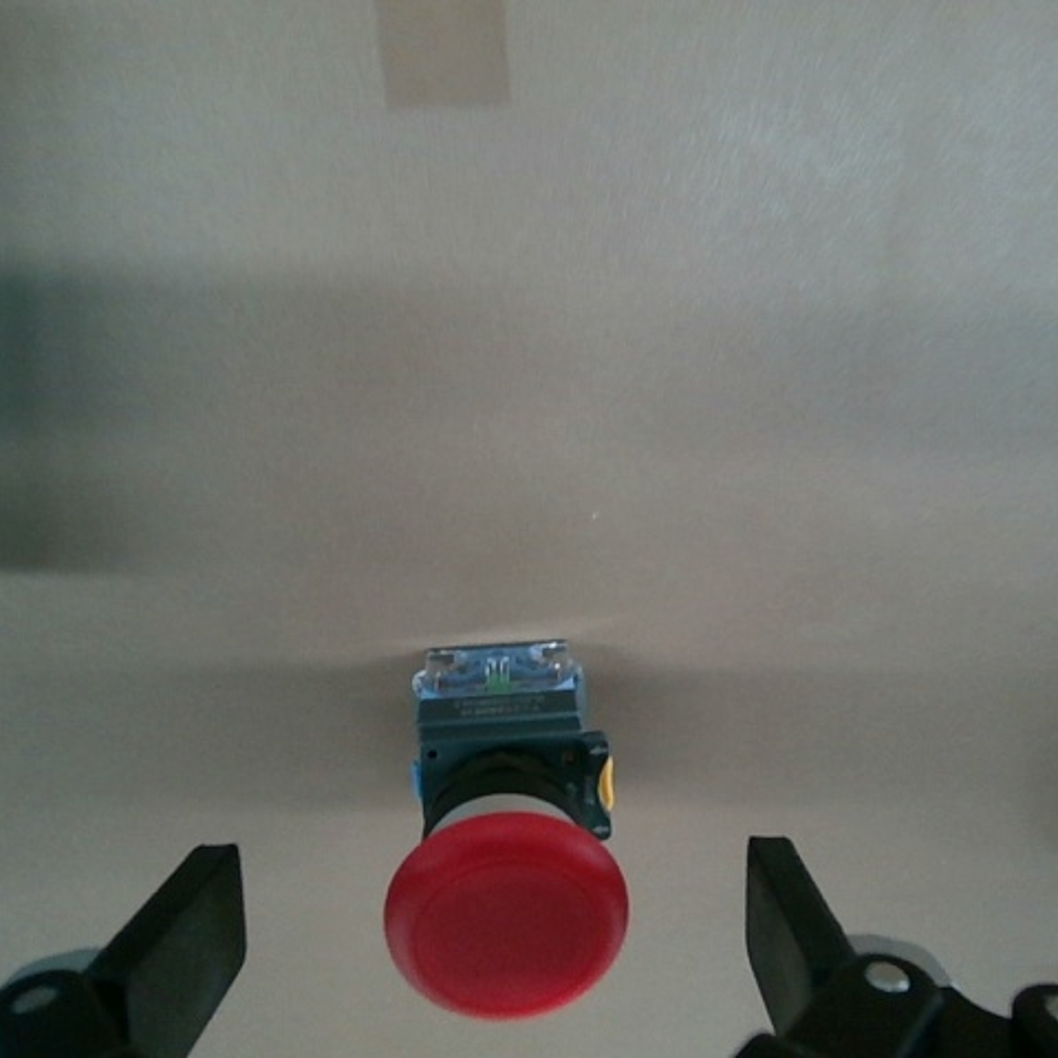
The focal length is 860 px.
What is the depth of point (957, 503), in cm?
19.6
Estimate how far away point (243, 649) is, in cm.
19.5
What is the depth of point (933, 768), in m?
0.218
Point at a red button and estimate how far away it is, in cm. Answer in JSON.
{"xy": [510, 904], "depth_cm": 12.9}
